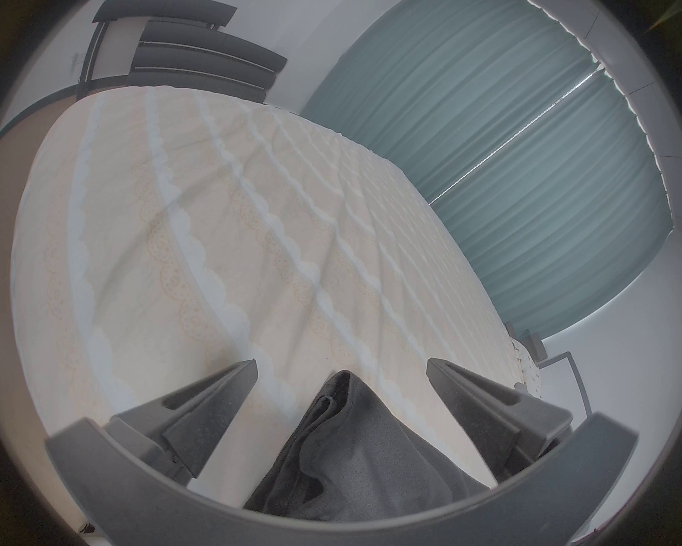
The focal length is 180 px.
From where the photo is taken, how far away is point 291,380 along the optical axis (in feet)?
0.346

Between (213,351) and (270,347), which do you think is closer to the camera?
(213,351)

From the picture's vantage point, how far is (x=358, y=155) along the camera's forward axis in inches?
21.14

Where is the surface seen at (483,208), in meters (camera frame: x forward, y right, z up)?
(1.162, 1.104, 0.496)

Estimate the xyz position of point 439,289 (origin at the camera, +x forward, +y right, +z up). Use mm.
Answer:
(375, 217, -35)

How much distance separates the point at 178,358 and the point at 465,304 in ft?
2.000

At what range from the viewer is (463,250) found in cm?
136.8

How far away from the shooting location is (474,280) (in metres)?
0.864

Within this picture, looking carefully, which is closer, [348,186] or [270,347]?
[270,347]

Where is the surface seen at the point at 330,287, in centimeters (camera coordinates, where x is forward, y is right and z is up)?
(16.9, -0.9, -1.3)

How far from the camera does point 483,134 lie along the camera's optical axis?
3.088ft

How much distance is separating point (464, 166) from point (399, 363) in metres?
1.576

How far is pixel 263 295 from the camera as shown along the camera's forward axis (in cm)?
12.3

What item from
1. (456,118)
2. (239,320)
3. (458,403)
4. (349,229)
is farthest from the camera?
(456,118)

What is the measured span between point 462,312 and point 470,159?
1341 millimetres

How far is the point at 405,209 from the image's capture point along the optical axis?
0.533m

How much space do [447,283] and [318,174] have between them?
39.3 centimetres

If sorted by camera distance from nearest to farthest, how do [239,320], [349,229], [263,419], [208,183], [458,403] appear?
[458,403], [263,419], [239,320], [208,183], [349,229]

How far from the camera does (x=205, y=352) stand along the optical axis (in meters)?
0.083

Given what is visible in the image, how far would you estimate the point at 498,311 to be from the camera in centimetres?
134.6

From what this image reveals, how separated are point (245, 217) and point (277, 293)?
73 mm

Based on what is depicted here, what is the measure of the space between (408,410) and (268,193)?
0.869 ft

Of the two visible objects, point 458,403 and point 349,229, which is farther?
point 349,229
